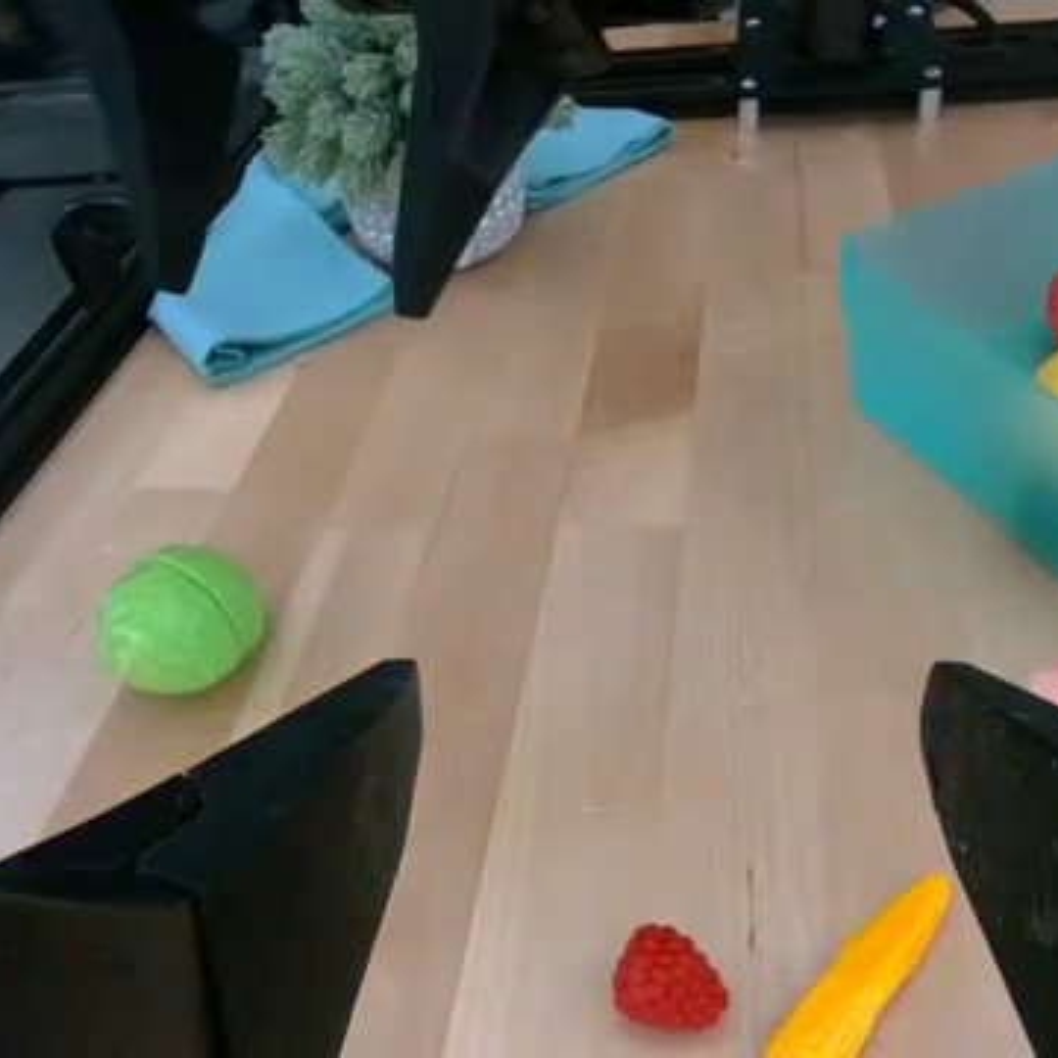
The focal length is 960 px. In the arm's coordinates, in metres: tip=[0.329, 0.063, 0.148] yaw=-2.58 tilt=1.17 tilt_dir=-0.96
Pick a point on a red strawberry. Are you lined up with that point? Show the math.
Red strawberry: pixel (671, 988)
Spot straight below the gripper: below the image
Offset right in the image ~ -0.008 m
Offset up in the image ~ 0.024 m
Image right, in the arm's axes = (cos(yaw), sin(yaw)) = (cos(-2.58), sin(-2.58)) = (-0.846, -0.533)
Image up, in the arm's axes = (-sin(yaw), cos(yaw)) = (0.533, -0.846)
Move = offset right * image right + offset up * image up = -0.008 * (-0.846, -0.533) + 0.024 * (0.533, -0.846) = (0.020, -0.016) m
New position = tip + move = (0.329, 0.063) + (0.020, -0.016) = (0.349, 0.047) m
Length of the move = sqrt(0.020**2 + (-0.016)**2) = 0.026 m
Lined up (within 0.02 m)? 0.026 >= 0.02, so no
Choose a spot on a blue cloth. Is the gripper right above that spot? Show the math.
Blue cloth: pixel (283, 292)
Spot straight below the gripper: below the image
Offset right in the image ~ -0.179 m
Offset up in the image ~ 0.363 m
Image right, in the arm's axes = (cos(yaw), sin(yaw)) = (cos(-2.58), sin(-2.58)) = (-0.846, -0.533)
Image up, in the arm's axes = (-sin(yaw), cos(yaw)) = (0.533, -0.846)
Move = offset right * image right + offset up * image up = -0.179 * (-0.846, -0.533) + 0.363 * (0.533, -0.846) = (0.345, -0.212) m
New position = tip + move = (0.329, 0.063) + (0.345, -0.212) = (0.674, -0.149) m
Length of the move = sqrt(0.345**2 + (-0.212)**2) = 0.405 m
Lined up (within 0.02 m)? 0.405 >= 0.02, so no
